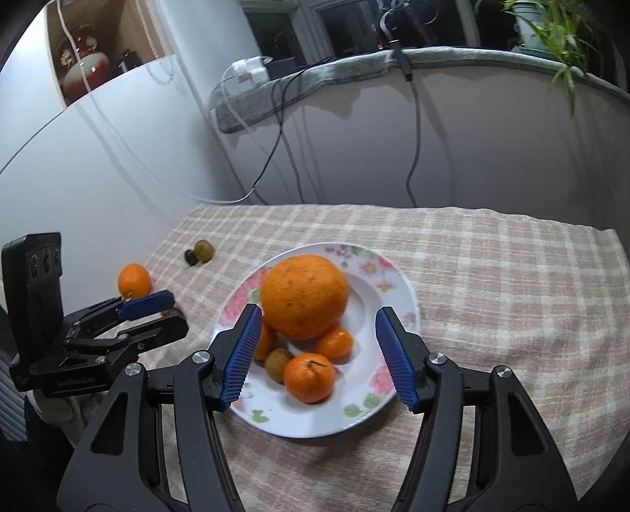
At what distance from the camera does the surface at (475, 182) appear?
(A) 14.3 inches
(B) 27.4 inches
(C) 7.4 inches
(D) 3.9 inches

A

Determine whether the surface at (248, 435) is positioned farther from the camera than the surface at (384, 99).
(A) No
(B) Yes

A

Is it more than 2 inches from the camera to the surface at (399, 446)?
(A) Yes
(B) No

A

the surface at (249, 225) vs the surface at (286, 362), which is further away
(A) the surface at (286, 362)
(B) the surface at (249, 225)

B

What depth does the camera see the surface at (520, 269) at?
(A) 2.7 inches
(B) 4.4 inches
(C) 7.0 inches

C

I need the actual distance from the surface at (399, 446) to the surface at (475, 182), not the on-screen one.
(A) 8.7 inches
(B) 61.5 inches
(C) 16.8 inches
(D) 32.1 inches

C

